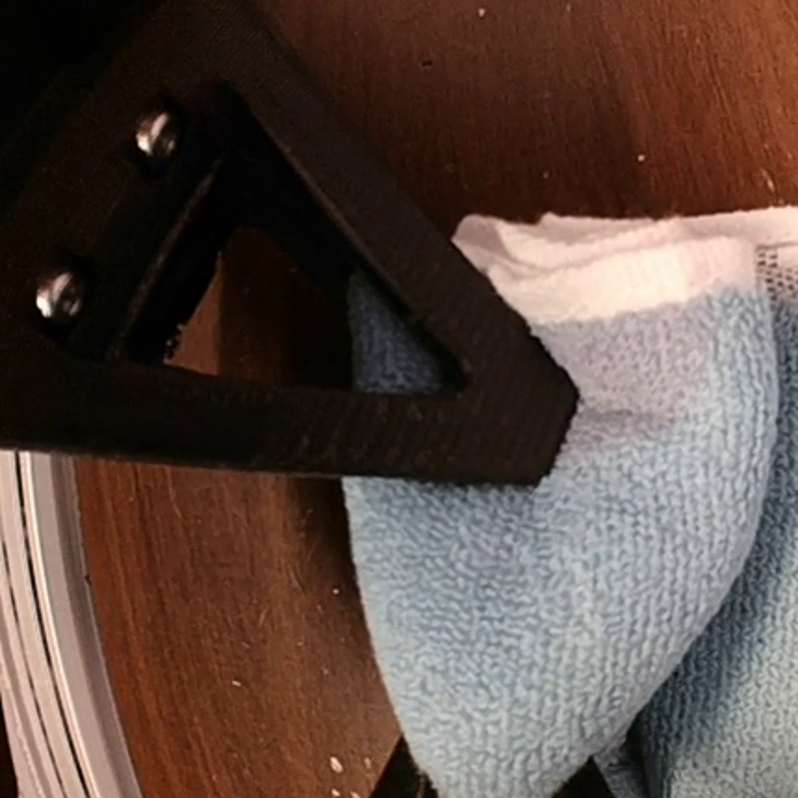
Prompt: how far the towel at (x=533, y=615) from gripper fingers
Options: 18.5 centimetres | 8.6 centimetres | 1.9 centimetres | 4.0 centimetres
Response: 4.0 centimetres

